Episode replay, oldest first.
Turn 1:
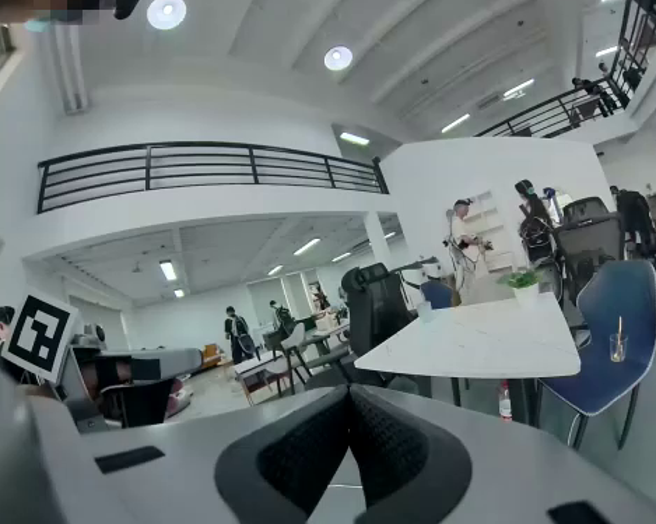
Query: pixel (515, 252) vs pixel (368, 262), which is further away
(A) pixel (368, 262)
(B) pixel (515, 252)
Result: (A)
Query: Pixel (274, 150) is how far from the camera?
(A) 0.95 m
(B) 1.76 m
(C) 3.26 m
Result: (C)
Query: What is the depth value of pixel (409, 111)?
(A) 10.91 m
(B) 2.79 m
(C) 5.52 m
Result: (C)
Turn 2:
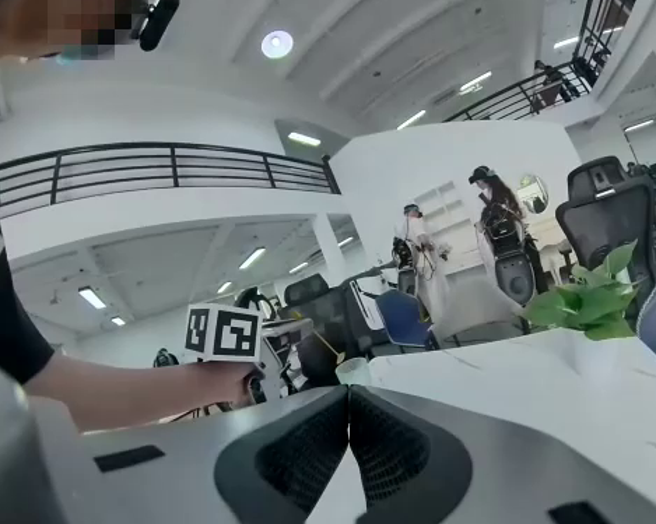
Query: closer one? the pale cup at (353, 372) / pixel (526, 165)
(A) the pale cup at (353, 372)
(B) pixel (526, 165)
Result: (A)
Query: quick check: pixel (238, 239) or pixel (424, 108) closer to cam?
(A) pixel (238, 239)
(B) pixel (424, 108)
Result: (A)
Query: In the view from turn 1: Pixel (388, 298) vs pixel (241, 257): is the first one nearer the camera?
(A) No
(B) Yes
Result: (B)
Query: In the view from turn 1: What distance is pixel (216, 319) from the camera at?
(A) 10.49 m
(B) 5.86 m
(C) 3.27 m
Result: (B)
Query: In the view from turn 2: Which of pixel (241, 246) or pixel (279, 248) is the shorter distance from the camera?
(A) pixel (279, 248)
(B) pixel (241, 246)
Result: (B)
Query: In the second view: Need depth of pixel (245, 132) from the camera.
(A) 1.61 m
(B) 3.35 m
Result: (B)
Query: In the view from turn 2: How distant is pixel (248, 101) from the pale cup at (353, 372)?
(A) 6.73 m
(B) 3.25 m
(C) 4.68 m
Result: (C)
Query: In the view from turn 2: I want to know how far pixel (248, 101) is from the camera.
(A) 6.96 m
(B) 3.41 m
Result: (B)
